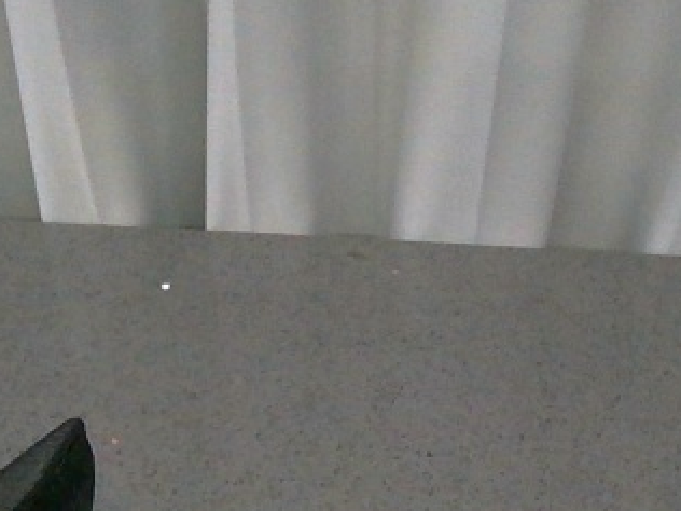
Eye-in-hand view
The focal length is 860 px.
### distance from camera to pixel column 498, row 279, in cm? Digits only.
63.9

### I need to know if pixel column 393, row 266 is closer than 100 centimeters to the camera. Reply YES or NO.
YES.

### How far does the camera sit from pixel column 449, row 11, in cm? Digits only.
57.5

